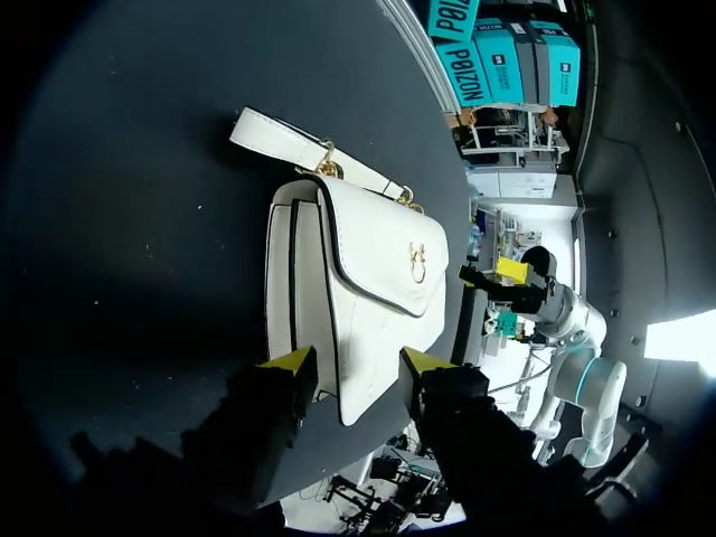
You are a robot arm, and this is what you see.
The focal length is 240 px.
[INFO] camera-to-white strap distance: 4.2 inches
